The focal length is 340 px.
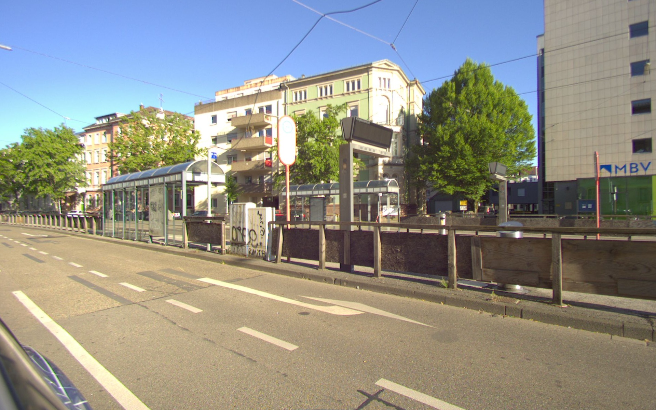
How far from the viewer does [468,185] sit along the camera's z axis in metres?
34.6

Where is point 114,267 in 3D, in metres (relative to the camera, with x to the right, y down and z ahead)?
(-5.35, 1.57, 8.77)

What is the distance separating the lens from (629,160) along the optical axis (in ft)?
97.5

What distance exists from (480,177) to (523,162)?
5.67 metres

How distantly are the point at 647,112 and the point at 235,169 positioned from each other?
40.9 meters

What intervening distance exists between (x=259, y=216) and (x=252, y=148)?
34134 mm

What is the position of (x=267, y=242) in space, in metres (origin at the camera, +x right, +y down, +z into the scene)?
(-1.42, 0.95, 8.72)

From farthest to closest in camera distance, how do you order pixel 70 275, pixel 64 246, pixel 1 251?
pixel 64 246 → pixel 1 251 → pixel 70 275

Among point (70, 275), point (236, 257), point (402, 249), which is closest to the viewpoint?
point (402, 249)

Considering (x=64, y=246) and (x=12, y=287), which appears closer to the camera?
(x=12, y=287)

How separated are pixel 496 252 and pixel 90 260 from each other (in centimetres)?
1073

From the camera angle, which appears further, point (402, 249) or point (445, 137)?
point (445, 137)

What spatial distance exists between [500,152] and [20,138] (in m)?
68.4

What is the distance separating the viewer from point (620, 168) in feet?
88.7

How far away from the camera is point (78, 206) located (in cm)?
6200

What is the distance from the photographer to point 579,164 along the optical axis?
32019mm

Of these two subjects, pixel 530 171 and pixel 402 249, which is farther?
pixel 530 171

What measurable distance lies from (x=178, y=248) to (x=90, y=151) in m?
61.7

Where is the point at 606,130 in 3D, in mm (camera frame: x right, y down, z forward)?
(25608, -6423, 30745)

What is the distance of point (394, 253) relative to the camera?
624 centimetres

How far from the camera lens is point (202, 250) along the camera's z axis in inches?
423

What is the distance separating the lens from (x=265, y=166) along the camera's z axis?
40.4 meters

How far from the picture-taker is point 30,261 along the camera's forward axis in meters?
10.1
